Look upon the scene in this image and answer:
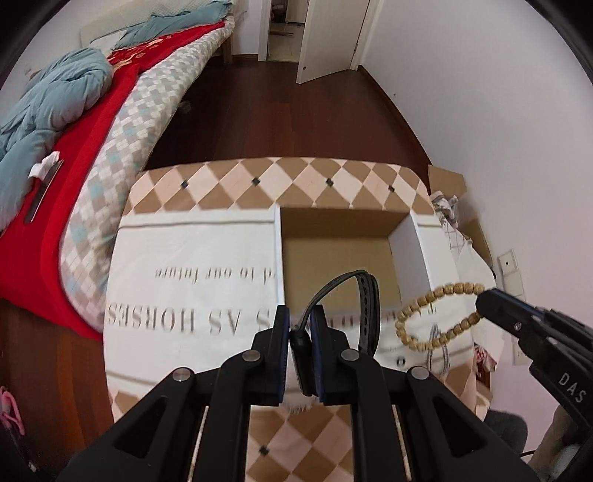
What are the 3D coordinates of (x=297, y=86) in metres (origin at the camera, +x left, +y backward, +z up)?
(0.004, -1.320, 1.176)

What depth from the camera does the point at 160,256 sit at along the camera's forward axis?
28.1cm

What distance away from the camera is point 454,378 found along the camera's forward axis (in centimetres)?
25.5

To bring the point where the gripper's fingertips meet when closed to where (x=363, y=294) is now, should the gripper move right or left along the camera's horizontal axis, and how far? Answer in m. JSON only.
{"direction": "right", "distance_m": 0.039}

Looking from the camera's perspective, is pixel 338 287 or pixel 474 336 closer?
pixel 338 287

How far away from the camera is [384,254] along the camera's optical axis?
0.324 meters

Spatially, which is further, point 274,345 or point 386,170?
point 386,170

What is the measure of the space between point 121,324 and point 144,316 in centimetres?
4.4

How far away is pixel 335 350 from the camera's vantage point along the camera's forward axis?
0.086 meters

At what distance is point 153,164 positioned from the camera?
889 mm

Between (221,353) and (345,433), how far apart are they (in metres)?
0.190

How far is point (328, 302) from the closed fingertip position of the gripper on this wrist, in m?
0.164

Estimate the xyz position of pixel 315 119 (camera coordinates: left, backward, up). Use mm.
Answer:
(-104, -1161, 767)

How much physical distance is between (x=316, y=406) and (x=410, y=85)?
5.398 feet

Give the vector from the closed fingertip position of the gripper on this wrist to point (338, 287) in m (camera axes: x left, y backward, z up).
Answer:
(-0.054, -0.167, -0.013)

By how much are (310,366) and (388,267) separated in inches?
9.71

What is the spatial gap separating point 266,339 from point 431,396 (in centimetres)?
7.2

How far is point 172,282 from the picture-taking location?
270 mm

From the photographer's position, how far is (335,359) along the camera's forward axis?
0.081m

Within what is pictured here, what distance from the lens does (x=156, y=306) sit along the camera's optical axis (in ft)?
0.831

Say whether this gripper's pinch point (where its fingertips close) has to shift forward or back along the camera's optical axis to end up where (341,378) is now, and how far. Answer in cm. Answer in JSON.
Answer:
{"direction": "back", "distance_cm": 5.9}

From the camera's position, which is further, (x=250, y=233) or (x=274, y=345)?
(x=250, y=233)

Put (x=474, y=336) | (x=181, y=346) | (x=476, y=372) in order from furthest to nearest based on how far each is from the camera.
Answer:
(x=474, y=336), (x=476, y=372), (x=181, y=346)

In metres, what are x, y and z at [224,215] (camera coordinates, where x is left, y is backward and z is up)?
(0.107, -0.319, 0.052)

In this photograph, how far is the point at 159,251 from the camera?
283 millimetres

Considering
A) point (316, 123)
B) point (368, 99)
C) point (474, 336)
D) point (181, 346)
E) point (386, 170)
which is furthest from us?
point (368, 99)

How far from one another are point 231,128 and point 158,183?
2.962ft
